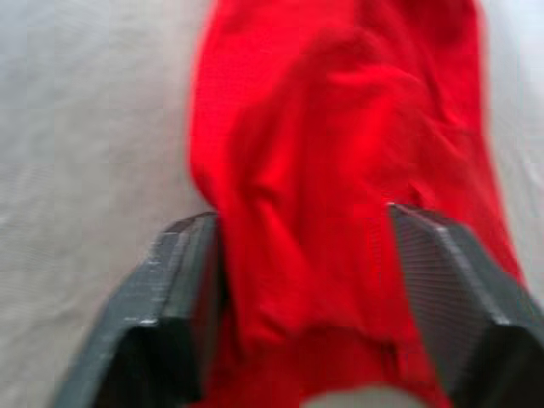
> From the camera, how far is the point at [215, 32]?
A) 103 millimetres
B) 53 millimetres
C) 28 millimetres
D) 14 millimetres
A
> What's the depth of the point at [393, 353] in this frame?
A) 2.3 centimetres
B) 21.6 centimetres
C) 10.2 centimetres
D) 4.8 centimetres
C
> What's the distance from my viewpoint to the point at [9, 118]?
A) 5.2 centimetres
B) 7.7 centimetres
B
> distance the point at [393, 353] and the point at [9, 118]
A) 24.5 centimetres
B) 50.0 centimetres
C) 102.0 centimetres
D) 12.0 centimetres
D
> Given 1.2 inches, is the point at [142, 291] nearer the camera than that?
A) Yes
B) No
B
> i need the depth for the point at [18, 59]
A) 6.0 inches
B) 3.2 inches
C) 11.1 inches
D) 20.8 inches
B
